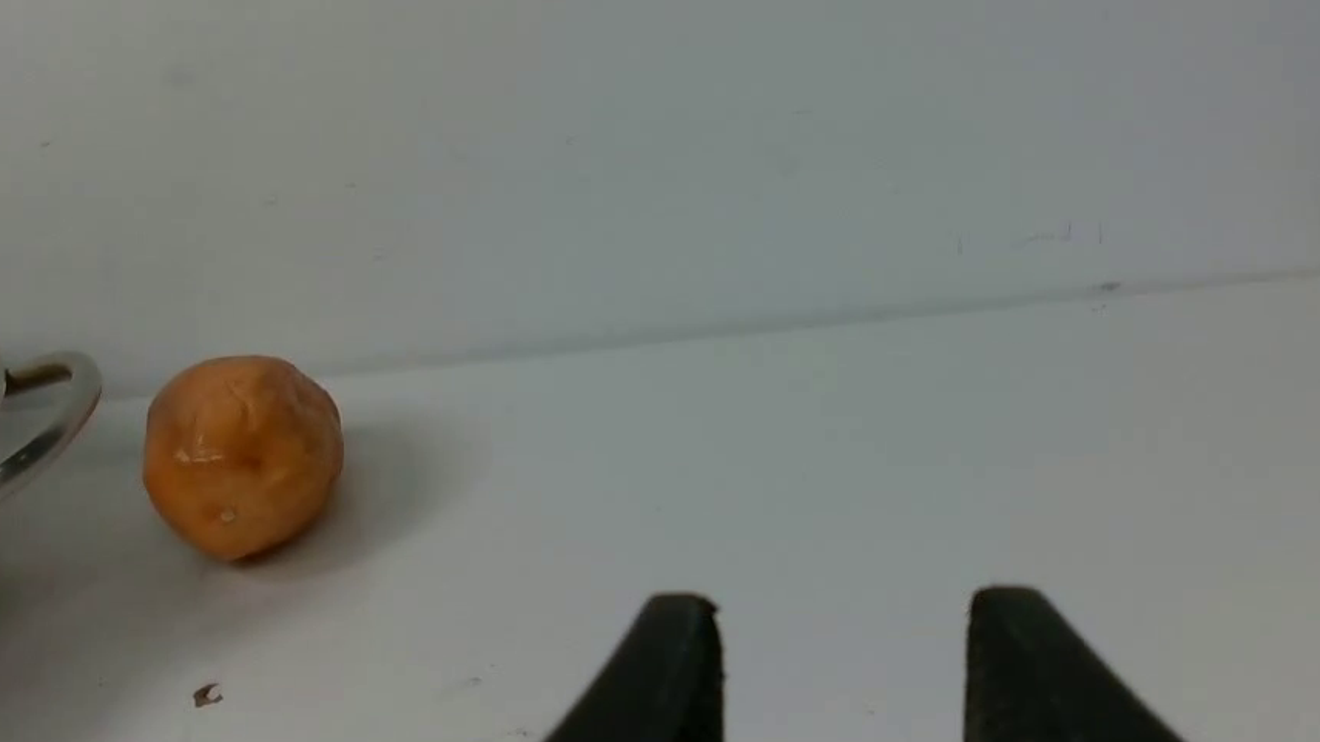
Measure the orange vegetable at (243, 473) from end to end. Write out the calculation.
True size ≈ 6.6 cm
Endpoints: (243, 357), (243, 557)
Size in the image = 557 - 357 = 200 px
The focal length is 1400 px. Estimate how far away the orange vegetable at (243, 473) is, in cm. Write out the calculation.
Distance from the camera = focal length × true size / size in the image = 1400 × 6.6 / 200 = 46.2 cm
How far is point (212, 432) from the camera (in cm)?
44.0
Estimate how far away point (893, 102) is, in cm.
56.1
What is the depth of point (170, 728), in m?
0.400
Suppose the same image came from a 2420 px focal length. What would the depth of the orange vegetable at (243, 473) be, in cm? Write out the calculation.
Distance from the camera = focal length × true size / size in the image = 2420 × 6.6 / 200 = 79.9 cm
